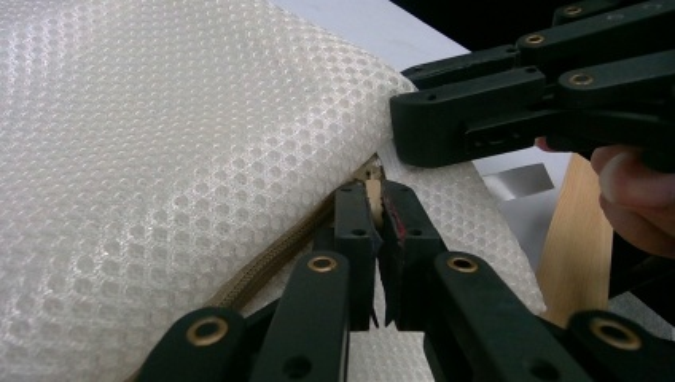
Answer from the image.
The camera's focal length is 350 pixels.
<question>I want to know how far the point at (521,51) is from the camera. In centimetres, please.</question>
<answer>12 centimeters</answer>
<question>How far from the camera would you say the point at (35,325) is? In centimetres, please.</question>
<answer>9 centimeters</answer>
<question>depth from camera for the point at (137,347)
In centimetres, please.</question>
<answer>9 centimeters</answer>
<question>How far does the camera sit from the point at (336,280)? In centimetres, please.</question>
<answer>6 centimeters</answer>
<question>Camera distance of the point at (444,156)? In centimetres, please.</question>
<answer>12 centimeters</answer>
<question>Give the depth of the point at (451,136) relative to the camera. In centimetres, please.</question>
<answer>11 centimeters</answer>
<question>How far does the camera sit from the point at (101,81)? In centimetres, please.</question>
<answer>15 centimeters</answer>
